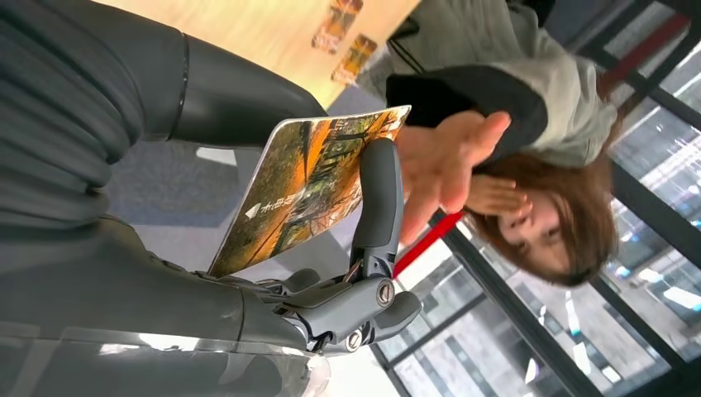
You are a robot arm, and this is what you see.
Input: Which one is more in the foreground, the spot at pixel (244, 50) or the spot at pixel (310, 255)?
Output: The spot at pixel (244, 50)
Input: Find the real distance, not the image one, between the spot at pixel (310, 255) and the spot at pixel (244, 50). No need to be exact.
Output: ~1120 millimetres
